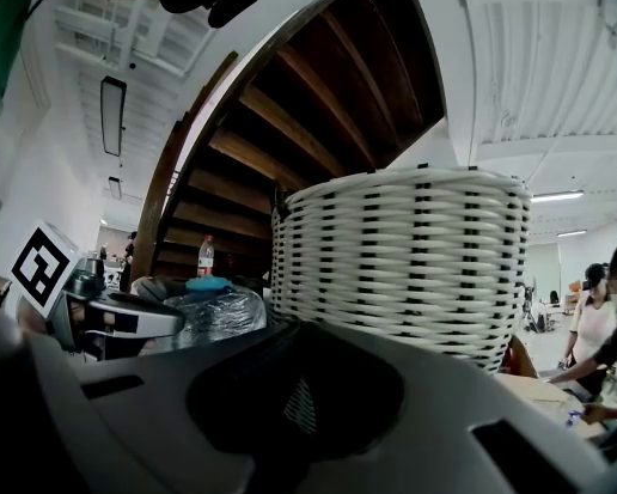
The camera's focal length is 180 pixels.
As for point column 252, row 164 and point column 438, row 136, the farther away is point column 438, row 136.
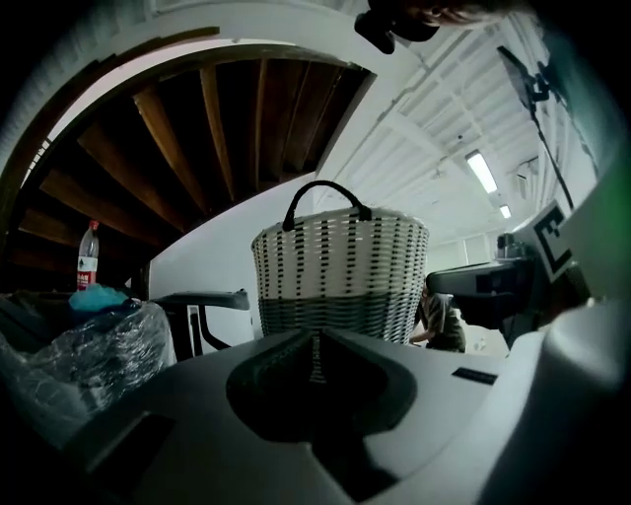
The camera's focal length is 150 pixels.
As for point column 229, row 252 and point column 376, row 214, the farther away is point column 229, row 252.
